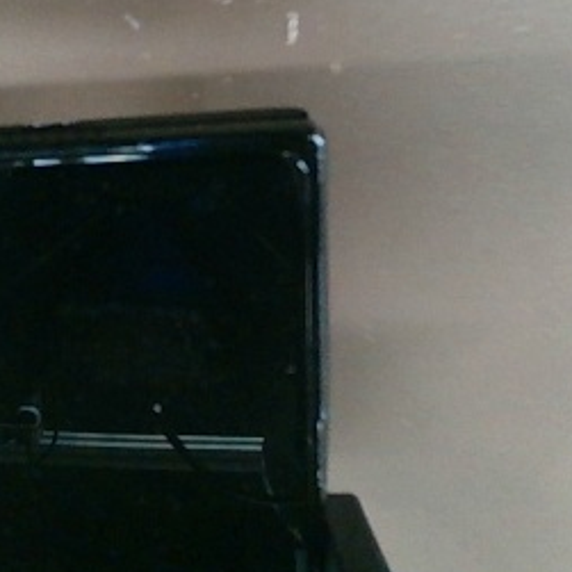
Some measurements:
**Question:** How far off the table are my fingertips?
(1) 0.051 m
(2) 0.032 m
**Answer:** (2) 0.032 m

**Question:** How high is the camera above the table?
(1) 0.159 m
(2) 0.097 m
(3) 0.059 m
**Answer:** (1) 0.159 m

